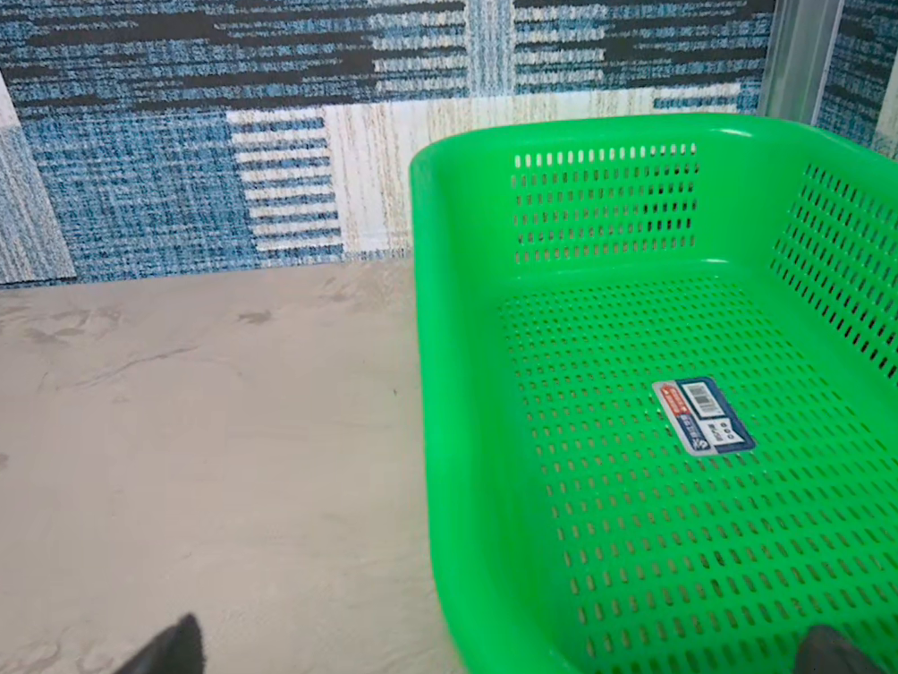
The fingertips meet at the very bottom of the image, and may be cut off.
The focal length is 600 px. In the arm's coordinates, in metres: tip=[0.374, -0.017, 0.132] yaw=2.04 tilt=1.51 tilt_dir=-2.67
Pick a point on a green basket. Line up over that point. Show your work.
Green basket: at (501, 633)
Going straight down, the gripper lands: below the picture
Offset right in the picture ≈ 0.001 m
Offset up in the picture ≈ 0.019 m
Picture right, in the arm's axes = (cos(yaw), sin(yaw)) = (cos(2.04), sin(2.04)) = (-0.452, 0.892)
Picture up, in the arm's axes = (-sin(yaw), cos(yaw)) = (-0.892, -0.452)
Move = offset right * picture right + offset up * picture up = 0.001 * (-0.452, 0.892) + 0.019 * (-0.892, -0.452) = (-0.017, -0.008) m
Goal = tip + move = (0.374, -0.017) + (-0.017, -0.008) = (0.357, -0.025) m
Distance to move = sqrt((-0.017)^2 + (-0.008)^2) = 0.019 m
Lined up before the move (within 0.02 m)? 0.019 < 0.02, so yes
